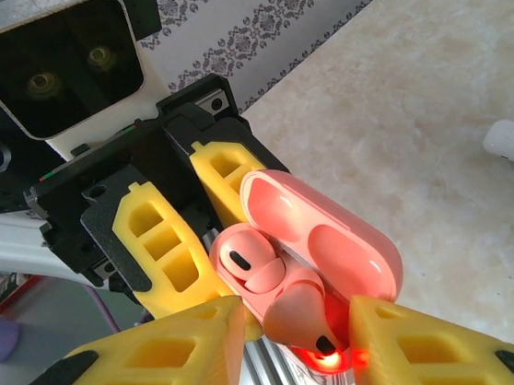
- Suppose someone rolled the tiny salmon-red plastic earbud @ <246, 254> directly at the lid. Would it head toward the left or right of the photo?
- Right
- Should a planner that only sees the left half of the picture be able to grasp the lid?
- No
